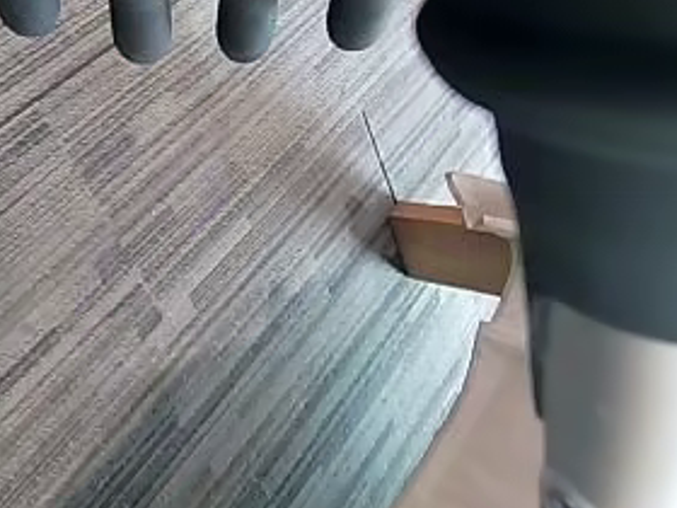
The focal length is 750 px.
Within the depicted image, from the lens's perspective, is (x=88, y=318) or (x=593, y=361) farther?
(x=88, y=318)

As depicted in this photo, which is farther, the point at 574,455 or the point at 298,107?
the point at 298,107

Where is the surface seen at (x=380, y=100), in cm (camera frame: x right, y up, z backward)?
(5.6, 21.1, -103.7)

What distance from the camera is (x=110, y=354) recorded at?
758 mm

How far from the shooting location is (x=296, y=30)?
89.8 centimetres

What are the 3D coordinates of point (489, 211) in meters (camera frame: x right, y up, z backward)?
(0.185, 0.054, -0.971)

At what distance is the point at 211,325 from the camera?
85.9 cm

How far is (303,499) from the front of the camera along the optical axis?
1.016m

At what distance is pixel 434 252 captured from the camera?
1.066 metres

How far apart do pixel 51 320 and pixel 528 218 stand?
69.7 cm

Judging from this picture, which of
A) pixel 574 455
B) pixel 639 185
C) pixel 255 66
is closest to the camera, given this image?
pixel 639 185

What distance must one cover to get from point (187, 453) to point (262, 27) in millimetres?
747

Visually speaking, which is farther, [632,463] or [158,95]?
[158,95]

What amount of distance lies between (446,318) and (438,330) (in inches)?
1.02

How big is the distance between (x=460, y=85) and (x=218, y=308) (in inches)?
31.94

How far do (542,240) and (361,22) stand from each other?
0.115 m

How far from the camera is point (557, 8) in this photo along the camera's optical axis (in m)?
0.060

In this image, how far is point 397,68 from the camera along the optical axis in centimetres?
105.4

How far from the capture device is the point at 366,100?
3.332 feet

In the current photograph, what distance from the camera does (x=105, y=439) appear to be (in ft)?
2.505

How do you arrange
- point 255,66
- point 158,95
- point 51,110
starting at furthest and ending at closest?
point 255,66 > point 158,95 > point 51,110

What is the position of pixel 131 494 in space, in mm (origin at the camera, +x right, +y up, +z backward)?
(-220, -255, -798)

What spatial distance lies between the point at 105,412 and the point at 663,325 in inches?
29.78
